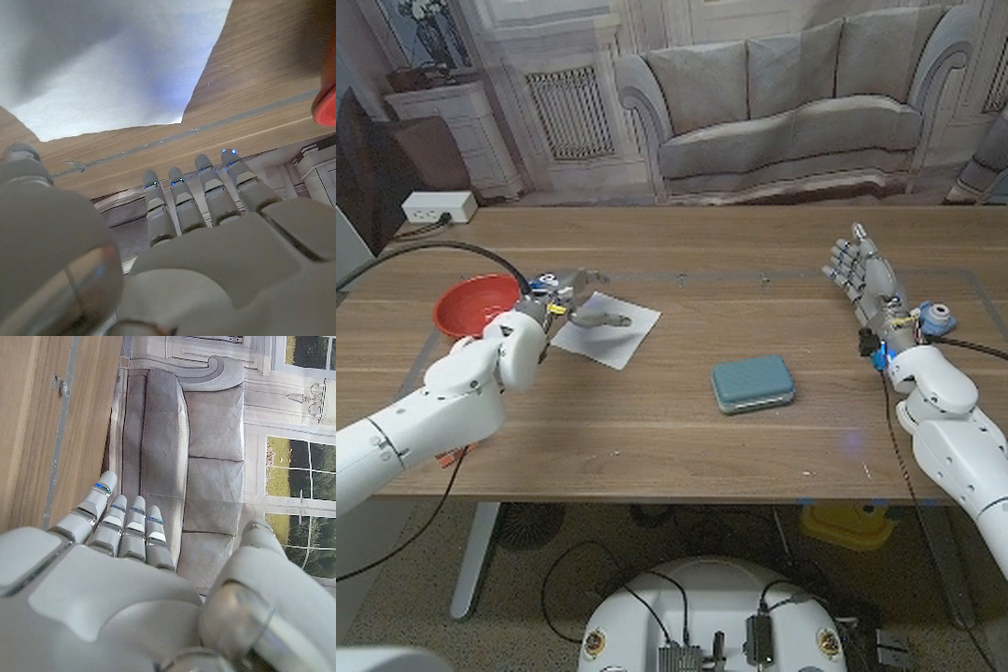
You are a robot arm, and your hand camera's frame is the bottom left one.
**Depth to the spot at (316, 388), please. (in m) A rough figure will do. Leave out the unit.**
0.58

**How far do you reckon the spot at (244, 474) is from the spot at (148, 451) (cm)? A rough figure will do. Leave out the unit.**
25

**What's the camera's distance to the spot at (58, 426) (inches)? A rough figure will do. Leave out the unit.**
10

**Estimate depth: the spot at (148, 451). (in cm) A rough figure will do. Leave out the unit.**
53

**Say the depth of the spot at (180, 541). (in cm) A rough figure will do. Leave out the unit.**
56

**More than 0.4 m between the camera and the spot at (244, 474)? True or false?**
true

